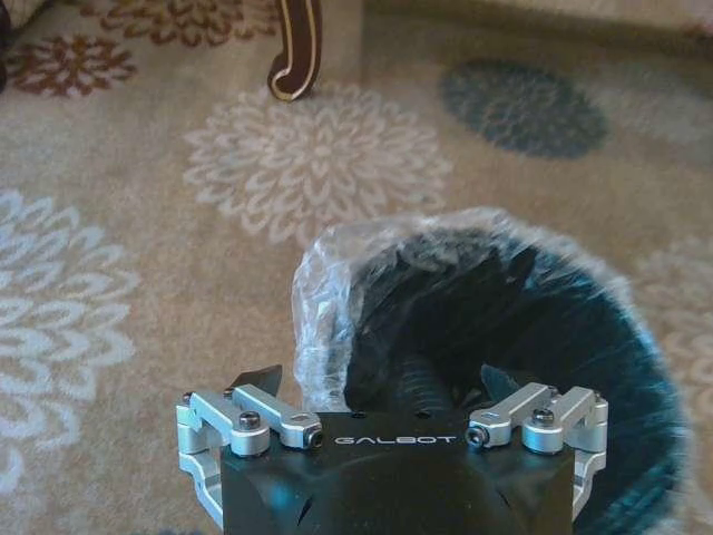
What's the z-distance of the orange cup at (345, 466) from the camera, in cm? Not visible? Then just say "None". None
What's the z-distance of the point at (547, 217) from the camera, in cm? About 73.7 cm
